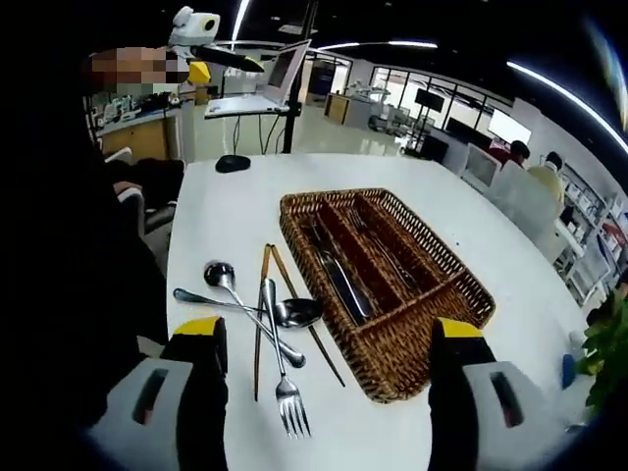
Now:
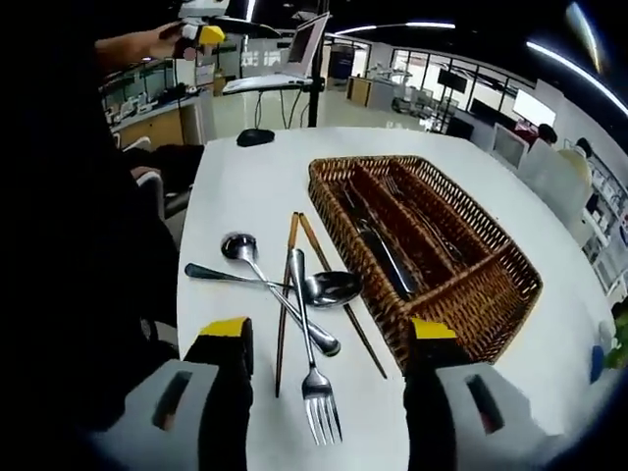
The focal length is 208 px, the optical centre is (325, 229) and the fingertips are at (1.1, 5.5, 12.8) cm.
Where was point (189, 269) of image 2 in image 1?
[177, 293]
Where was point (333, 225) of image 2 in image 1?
[300, 257]
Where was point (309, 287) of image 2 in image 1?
[279, 311]
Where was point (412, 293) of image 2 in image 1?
[367, 317]
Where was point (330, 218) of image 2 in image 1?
[297, 251]
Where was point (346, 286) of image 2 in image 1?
[307, 312]
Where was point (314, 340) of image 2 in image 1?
[284, 355]
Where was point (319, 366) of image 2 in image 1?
[289, 375]
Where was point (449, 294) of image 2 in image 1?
[402, 317]
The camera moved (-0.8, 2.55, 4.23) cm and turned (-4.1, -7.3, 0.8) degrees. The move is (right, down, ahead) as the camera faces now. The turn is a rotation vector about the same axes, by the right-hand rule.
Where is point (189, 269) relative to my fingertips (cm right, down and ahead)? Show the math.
Same point in image 1: (177, 293)
Lens distortion: too large to triangulate
Estimated depth ≈ 20.2 cm
Right of the camera ≈ -15.8 cm
Down from the camera ≈ 4.7 cm
Offset = (right, down, depth) - fingertips = (-15.8, 4.7, 20.2) - (1.1, 5.5, 12.8) = (-16.9, -0.8, 7.4) cm
Between the fingers? no
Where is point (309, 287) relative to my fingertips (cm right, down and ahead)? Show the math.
Same point in image 1: (279, 311)
Lens distortion: small
Without the rotation = (279, 311) rotated by (4.1, 7.3, -0.8) degrees = (308, 293)
Shift in y = 293 - 287 = 6 px, too small to triangulate
Estimated depth ≈ 20.9 cm
Right of the camera ≈ -1.6 cm
Down from the camera ≈ 6.0 cm
Offset = (right, down, depth) - fingertips = (-1.6, 6.0, 20.9) - (1.1, 5.5, 12.8) = (-2.7, 0.5, 8.1) cm
Between the fingers? no
